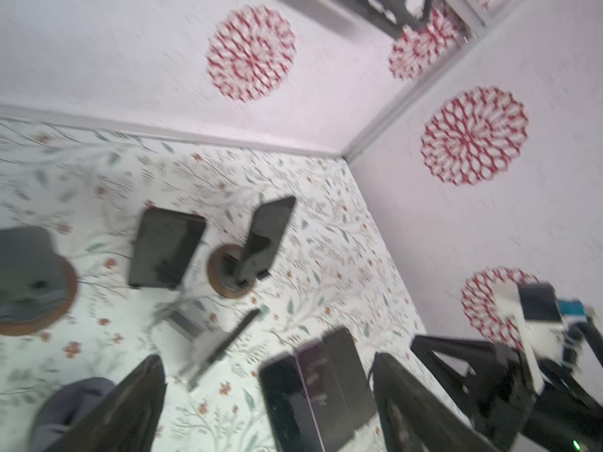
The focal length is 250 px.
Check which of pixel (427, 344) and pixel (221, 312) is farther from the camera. Pixel (221, 312)
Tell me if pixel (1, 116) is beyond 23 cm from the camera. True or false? True
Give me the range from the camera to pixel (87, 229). 32.8 cm
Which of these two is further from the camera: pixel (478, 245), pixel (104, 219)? Pixel (478, 245)
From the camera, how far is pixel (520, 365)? 28.8 cm
